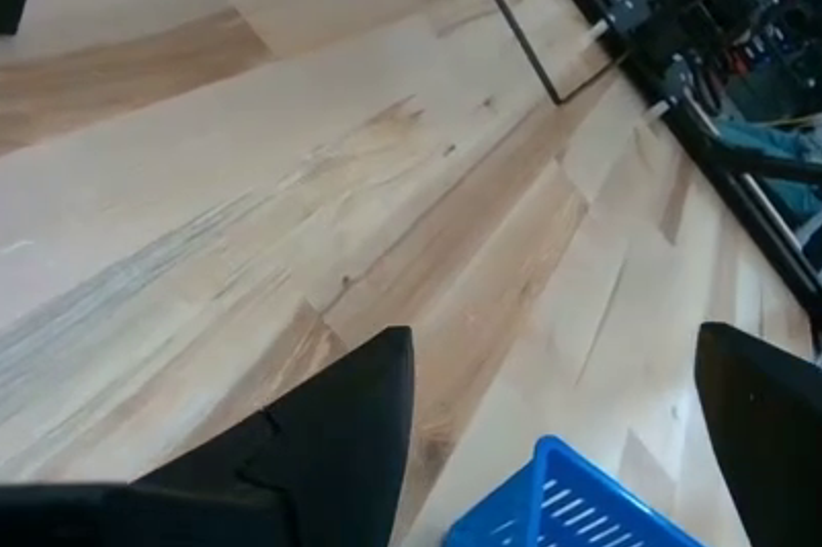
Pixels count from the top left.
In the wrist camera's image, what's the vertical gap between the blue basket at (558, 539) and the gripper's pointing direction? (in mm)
down 140 mm
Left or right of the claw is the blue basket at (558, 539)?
right
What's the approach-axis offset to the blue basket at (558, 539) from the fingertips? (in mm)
104 mm
